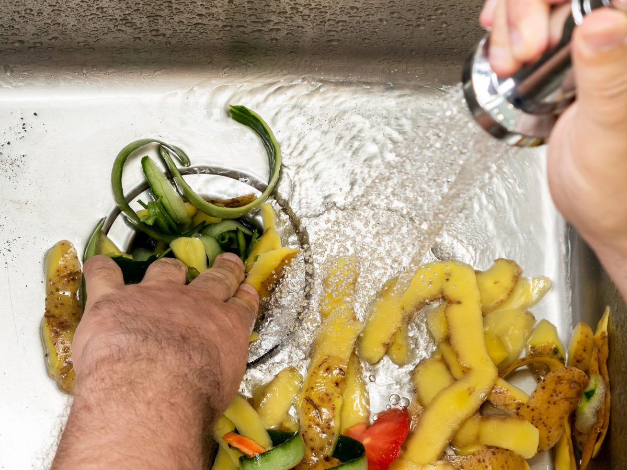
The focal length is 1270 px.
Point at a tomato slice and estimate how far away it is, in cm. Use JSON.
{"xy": [382, 440], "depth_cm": 74.1}
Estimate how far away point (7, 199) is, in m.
0.806
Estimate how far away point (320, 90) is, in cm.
83.4
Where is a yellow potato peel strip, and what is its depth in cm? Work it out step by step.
Position in the image: (329, 362)
Edge pixels: (313, 460), (348, 257)
Span in the image = √((348 - 313)² + (460 - 257)²) = 206 px
Real span ≈ 12.1 cm
Distance from the camera = focal length × real span / span in the image = 1270 × 12.1 / 206 = 74.6 cm
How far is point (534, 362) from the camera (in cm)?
77.0
